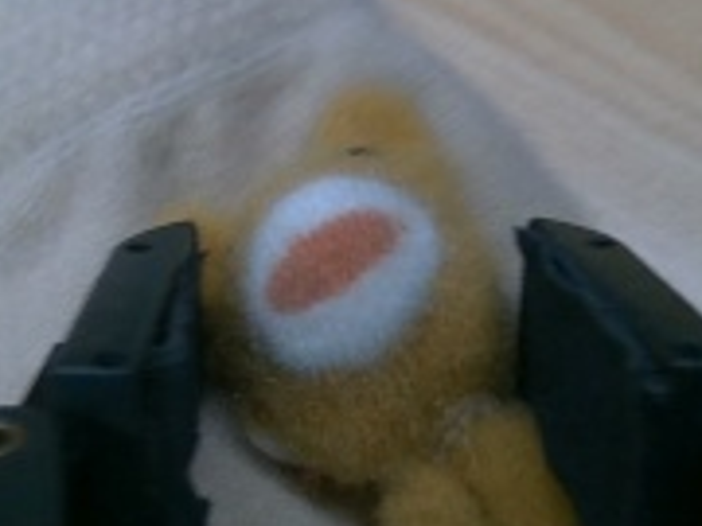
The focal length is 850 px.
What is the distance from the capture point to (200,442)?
3.66 inches

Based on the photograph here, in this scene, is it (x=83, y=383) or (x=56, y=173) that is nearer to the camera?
(x=83, y=383)

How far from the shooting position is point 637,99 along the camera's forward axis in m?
0.140

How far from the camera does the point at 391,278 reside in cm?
9.7

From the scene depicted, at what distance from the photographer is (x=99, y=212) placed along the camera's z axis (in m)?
0.102

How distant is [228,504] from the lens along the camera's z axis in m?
0.092

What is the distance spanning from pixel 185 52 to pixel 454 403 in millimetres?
59

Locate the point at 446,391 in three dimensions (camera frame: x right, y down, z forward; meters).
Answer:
(0.010, 0.014, 0.093)

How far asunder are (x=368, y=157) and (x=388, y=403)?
0.096ft

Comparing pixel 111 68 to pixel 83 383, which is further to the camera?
pixel 111 68

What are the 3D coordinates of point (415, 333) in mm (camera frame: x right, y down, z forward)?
(7, 7, 93)

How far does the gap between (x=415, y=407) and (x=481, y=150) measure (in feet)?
0.130

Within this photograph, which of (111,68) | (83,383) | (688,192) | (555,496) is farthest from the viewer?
(688,192)

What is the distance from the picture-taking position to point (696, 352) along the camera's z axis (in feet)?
0.228

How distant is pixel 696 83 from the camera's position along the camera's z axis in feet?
0.467

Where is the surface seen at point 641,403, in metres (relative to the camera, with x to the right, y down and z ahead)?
(0.023, 0.011, 0.069)

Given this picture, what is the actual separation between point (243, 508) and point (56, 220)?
0.136 ft

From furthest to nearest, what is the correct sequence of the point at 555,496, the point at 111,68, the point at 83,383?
the point at 111,68
the point at 555,496
the point at 83,383

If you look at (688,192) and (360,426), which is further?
(688,192)

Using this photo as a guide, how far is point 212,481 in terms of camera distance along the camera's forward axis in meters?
0.092

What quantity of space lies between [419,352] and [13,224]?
0.170 feet

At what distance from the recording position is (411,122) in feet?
0.361

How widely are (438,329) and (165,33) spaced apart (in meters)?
0.056
